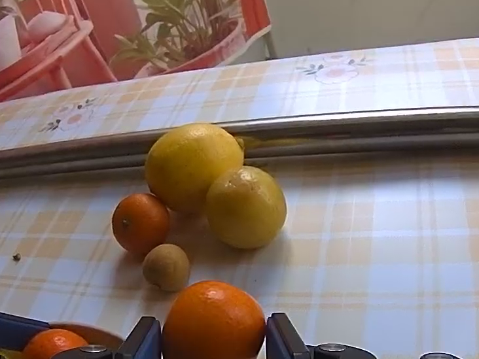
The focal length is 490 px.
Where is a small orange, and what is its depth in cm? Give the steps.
Pixel: (139, 219)
Opposite edges: (115, 239), (164, 205)
Apparent size = sqrt((164 - 115)^2 + (239 - 205)^2) = 60 px
Actual size: about 3.7 cm
Distance from the camera = focal length * actual size / apparent size = 490 * 3.7 / 60 = 30.2 cm
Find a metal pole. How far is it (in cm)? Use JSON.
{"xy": [455, 128], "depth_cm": 28.1}
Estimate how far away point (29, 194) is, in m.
0.411
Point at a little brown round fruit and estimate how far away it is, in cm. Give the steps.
Pixel: (164, 267)
Opposite edges: (142, 267), (190, 267)
Apparent size = 190 - 142 = 48 px
Actual size: about 2.7 cm
Distance from the camera = focal length * actual size / apparent size = 490 * 2.7 / 48 = 27.6 cm
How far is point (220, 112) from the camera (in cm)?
41.7
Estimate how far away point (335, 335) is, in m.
0.231
